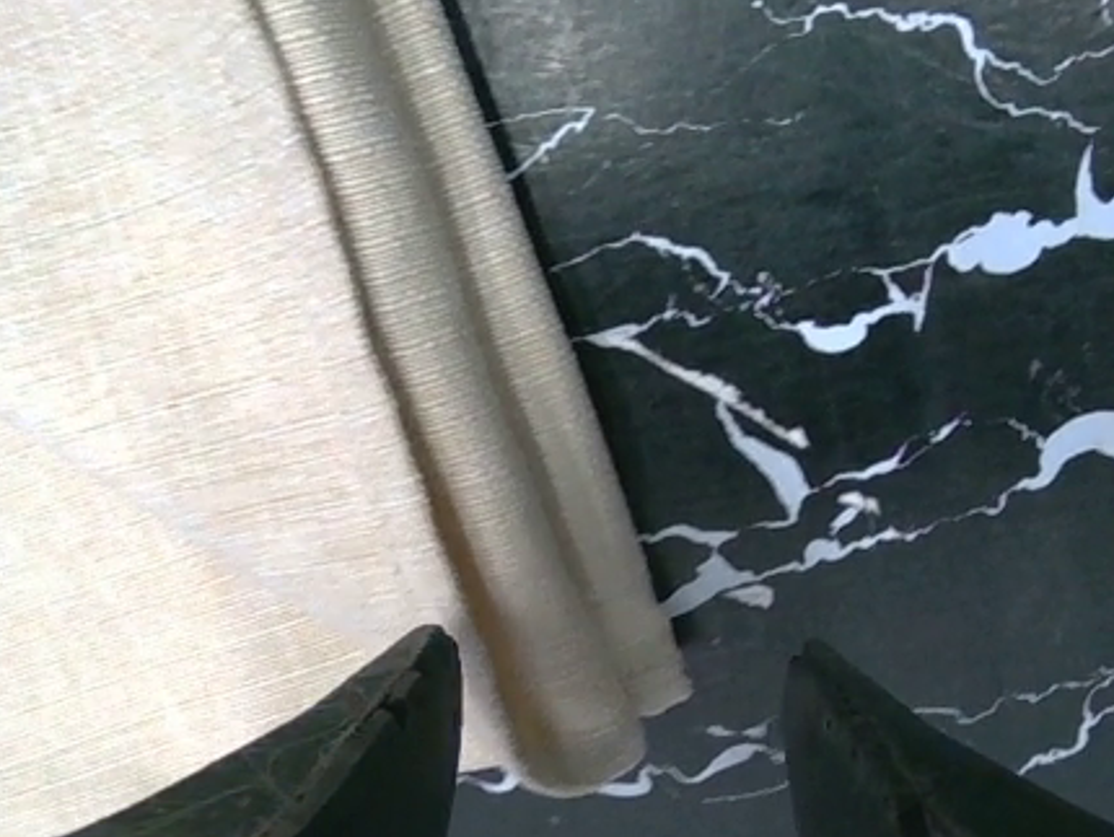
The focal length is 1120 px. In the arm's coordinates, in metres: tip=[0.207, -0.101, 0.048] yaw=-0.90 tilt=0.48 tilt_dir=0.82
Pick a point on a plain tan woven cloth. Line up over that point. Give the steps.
Plain tan woven cloth: pixel (71, 392)
Spot straight below the gripper: (636, 546)
Offset right in the picture ≈ -0.090 m
Offset up in the picture ≈ 0.024 m
Picture right, in the arm's axes = (cos(yaw), sin(yaw)) = (cos(-0.90), sin(-0.90)) = (0.622, -0.783)
Picture up, in the arm's axes = (-sin(yaw), cos(yaw)) = (0.783, 0.622)
Move = offset right × picture right + offset up × picture up = -0.090 × (0.622, -0.783) + 0.024 × (0.783, 0.622) = (-0.037, 0.085) m
New position = tip + move = (0.207, -0.101) + (-0.037, 0.085) = (0.170, -0.016) m
Distance to move = √((-0.037)² + 0.085²) = 0.093 m
Lined up before the move (within 0.02 m)? 0.093 ≥ 0.02, so no
